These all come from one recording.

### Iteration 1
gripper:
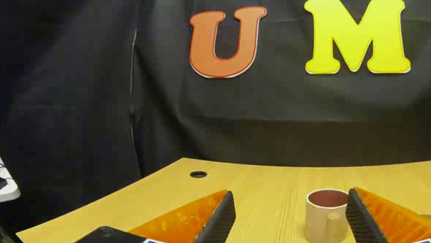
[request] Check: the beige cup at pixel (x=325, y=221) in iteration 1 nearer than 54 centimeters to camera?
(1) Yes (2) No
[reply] (1)

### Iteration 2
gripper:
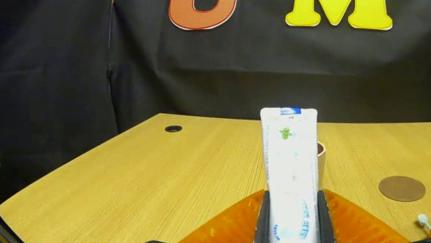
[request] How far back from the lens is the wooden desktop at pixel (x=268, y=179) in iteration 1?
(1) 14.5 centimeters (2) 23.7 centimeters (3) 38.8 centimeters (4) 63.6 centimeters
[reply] (4)

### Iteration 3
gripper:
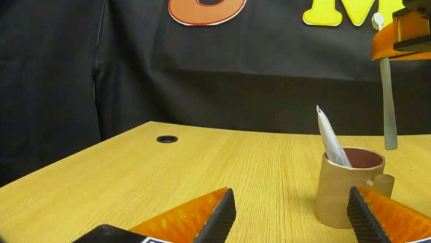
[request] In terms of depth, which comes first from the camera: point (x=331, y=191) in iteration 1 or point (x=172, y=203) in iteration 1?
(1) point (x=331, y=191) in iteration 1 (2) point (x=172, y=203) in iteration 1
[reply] (1)
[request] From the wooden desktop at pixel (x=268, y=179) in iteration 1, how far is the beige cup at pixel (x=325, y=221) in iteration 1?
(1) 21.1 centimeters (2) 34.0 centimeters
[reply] (2)
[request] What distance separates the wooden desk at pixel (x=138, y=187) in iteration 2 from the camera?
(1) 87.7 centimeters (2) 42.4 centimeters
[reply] (2)
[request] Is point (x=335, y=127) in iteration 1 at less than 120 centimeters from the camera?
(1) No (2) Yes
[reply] (2)
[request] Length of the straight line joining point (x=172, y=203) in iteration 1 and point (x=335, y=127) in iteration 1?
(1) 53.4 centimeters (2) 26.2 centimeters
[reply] (1)
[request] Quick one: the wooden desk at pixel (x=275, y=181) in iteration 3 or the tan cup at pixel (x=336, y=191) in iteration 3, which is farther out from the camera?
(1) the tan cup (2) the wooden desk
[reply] (2)
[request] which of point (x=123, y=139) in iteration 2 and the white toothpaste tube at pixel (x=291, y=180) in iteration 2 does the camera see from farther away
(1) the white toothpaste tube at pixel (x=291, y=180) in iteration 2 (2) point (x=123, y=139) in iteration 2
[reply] (2)
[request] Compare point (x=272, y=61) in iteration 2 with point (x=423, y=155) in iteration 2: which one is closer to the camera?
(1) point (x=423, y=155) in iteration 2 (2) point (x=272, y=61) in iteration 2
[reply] (1)
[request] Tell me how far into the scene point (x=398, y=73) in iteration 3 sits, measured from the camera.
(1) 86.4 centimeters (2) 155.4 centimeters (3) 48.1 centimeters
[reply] (3)
